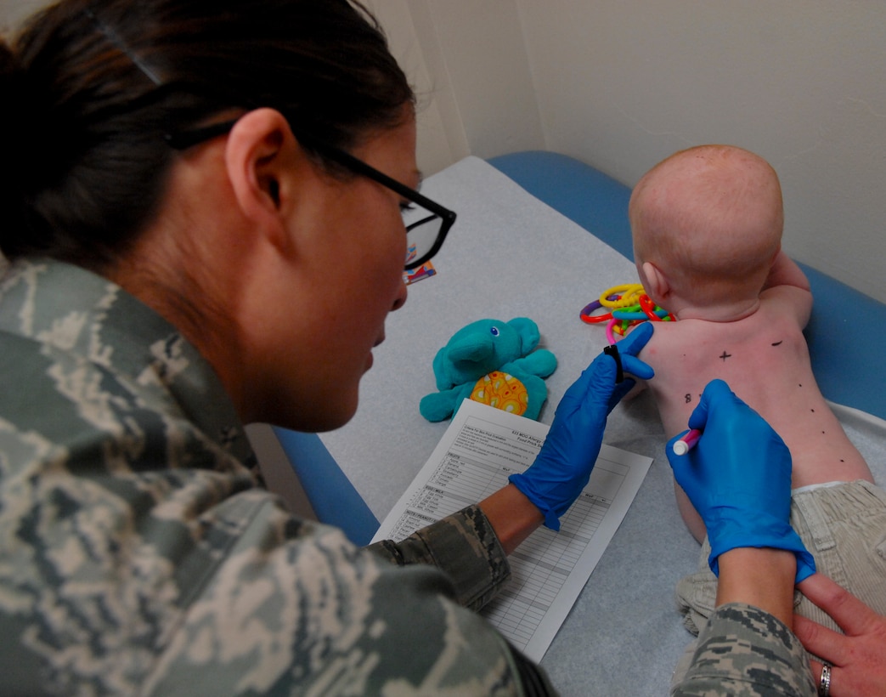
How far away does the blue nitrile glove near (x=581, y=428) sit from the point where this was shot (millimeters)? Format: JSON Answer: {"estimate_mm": 865}
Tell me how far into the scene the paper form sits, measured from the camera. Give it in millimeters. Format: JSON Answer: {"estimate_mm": 889}
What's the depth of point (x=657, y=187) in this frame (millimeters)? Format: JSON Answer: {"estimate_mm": 856}
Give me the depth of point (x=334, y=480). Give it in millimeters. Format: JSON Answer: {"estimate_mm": 1031}
